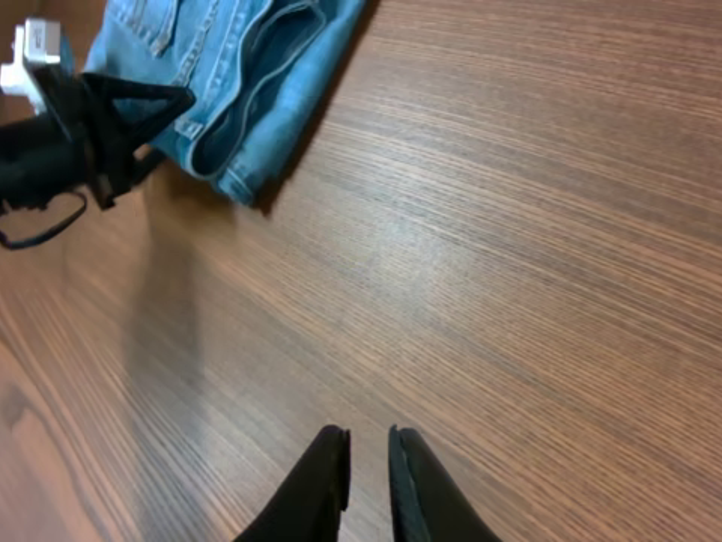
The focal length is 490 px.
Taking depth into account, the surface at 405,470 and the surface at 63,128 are 0.339 m apart.
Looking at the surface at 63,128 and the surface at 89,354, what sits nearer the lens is the surface at 63,128.
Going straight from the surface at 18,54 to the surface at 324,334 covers 0.298 m.
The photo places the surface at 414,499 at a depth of 0.064 m.
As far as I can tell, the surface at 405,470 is 0.074 m from the camera.
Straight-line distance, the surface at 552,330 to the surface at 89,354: 0.400 m.
